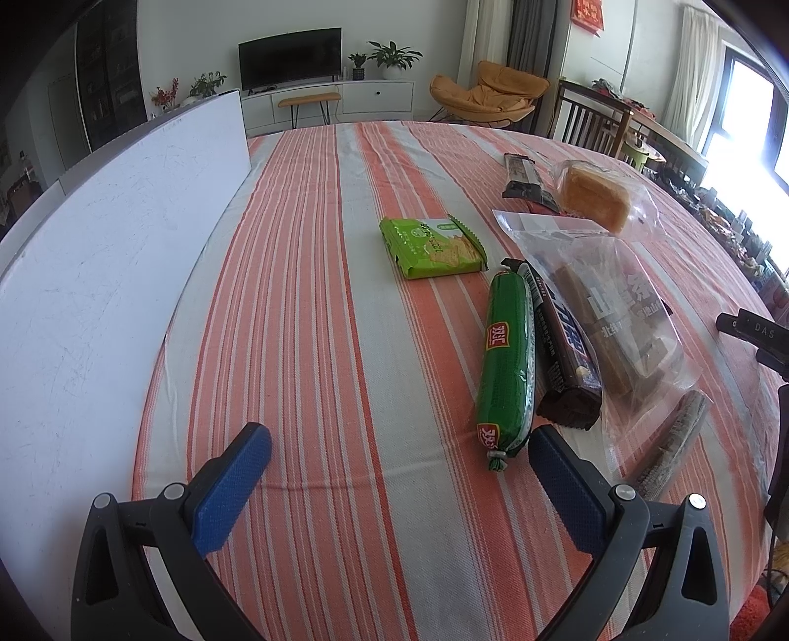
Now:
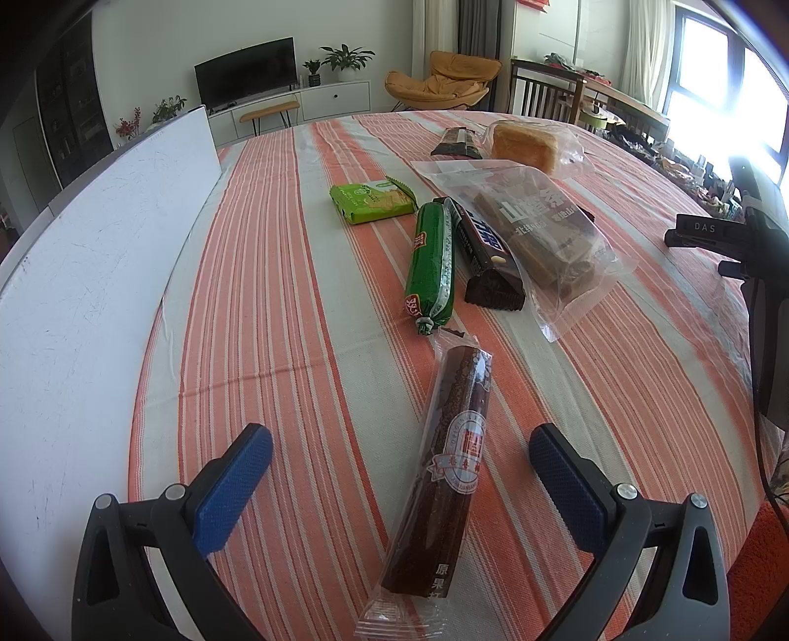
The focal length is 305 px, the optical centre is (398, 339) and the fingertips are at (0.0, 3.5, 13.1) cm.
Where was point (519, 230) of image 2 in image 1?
[605, 330]
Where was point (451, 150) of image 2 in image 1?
[525, 193]
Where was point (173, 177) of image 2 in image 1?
[191, 178]
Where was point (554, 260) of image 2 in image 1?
[631, 370]
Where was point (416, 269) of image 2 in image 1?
[497, 385]
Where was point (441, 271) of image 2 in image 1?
[525, 392]
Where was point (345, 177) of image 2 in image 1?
[397, 203]
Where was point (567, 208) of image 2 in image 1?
[652, 303]
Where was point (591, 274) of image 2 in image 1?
[660, 385]
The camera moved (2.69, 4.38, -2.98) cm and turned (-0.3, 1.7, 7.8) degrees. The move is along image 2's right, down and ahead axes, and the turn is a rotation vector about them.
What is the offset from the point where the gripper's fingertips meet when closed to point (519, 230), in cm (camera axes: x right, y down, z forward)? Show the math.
Same point in image 1: (605, 330)
Lens distortion: too large to triangulate
Depth by eye: about 15.9 cm
Right of the camera: about 7.0 cm
Down from the camera: about -6.4 cm
From the fingertips = (right, down, depth) - fingertips = (7.0, -6.4, 15.9) - (0.0, 3.5, 13.1) = (7.0, -9.9, 2.8) cm
Between the fingers? no
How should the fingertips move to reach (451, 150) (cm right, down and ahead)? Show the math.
Same point in image 1: (525, 193)
Lens distortion: too large to triangulate
Depth by eye: about 22.2 cm
Right of the camera: about 4.5 cm
Down from the camera: about -16.2 cm
From the fingertips = (right, down, depth) - fingertips = (4.5, -16.2, 22.2) - (0.0, 3.5, 13.1) = (4.5, -19.7, 9.1) cm
Between the fingers? no
